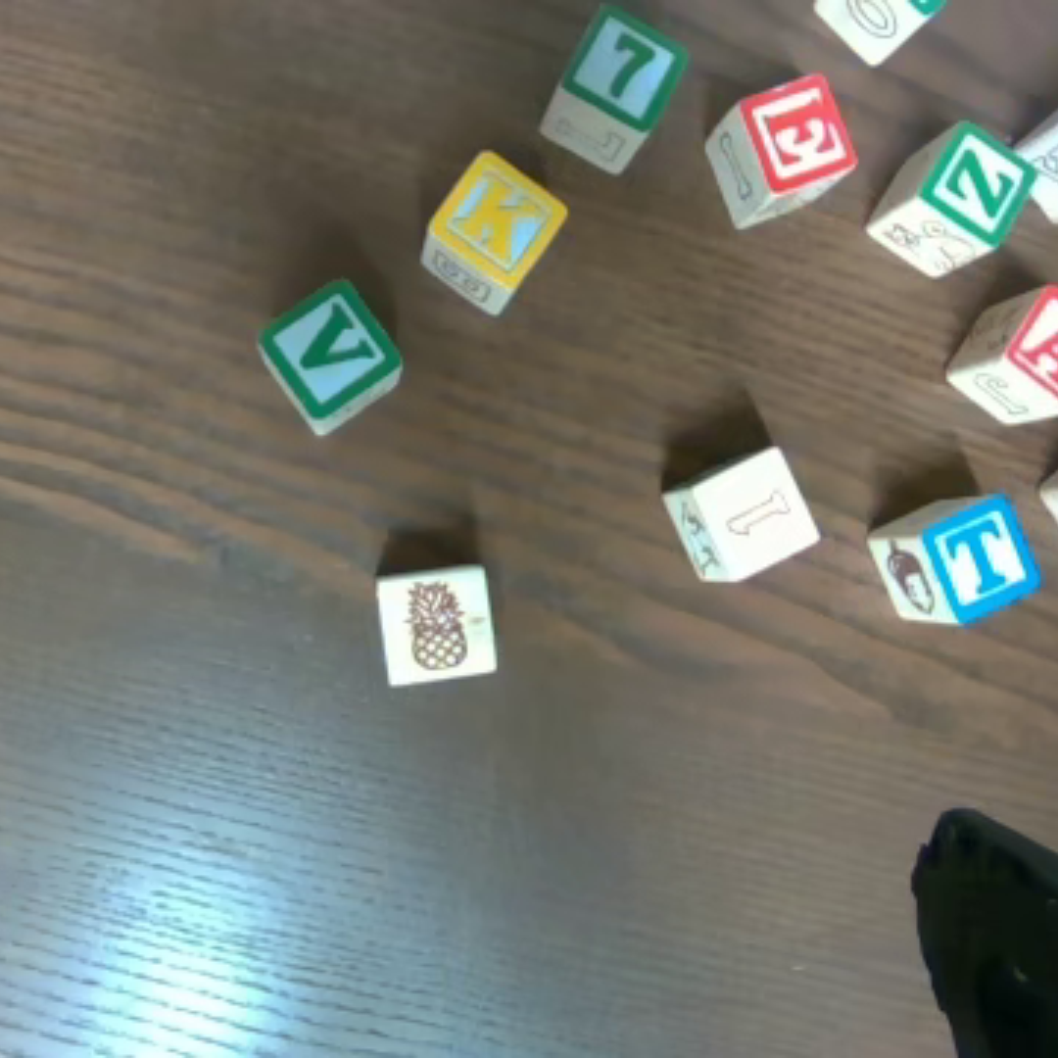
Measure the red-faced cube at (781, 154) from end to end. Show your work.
True size ~ 3.4 cm
Opposite edges: (757, 94), (801, 203)
Apparent size = sqrt((801 - 757)**2 + (203 - 94)**2) = 118 px
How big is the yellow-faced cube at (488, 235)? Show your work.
True size ~ 3.8 cm
Opposite edges: (451, 287), (528, 180)
Apparent size = sqrt((528 - 451)**2 + (287 - 180)**2) = 132 px
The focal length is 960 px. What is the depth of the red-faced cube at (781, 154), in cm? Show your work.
Depth = focal length * true size / apparent size = 960 * 3.4 / 118 = 27.7 cm
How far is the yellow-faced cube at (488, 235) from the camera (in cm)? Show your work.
Depth = focal length * true size / apparent size = 960 * 3.8 / 132 = 27.6 cm
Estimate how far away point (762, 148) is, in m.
0.28
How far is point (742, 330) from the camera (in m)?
0.31
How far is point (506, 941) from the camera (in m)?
0.29
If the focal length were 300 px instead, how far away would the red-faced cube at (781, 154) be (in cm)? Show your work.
Depth = focal length * true size / apparent size = 300 * 3.4 / 118 = 8.6 cm
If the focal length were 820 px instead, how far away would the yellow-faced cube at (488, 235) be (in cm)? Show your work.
Depth = focal length * true size / apparent size = 820 * 3.8 / 132 = 23.6 cm
